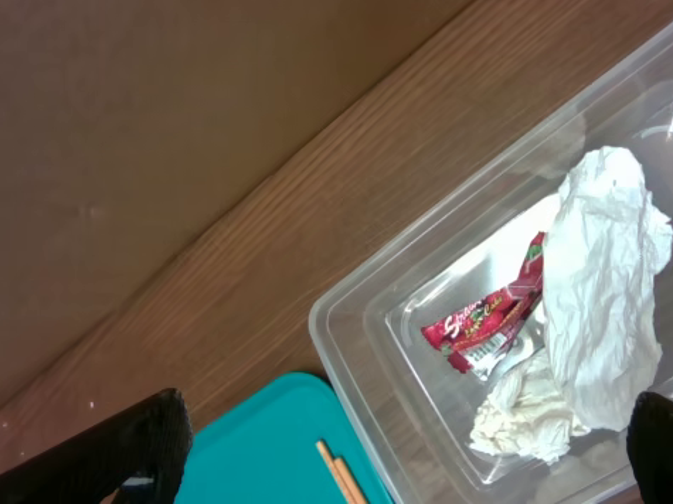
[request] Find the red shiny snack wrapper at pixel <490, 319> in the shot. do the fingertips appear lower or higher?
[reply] lower
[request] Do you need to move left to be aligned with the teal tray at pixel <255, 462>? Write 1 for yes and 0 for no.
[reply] 1
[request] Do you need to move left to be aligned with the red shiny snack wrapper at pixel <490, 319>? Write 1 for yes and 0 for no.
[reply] 0
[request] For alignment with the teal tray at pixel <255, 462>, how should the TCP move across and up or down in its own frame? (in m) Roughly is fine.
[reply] left by 0.15 m / down by 0.30 m
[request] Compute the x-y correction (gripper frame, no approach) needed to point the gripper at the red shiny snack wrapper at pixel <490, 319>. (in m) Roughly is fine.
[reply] right by 0.06 m / down by 0.11 m
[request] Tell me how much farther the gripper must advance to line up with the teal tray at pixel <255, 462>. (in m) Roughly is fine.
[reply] 0.24 m
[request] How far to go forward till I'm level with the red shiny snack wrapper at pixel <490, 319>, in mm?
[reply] 207 mm
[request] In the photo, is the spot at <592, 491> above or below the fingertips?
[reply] below
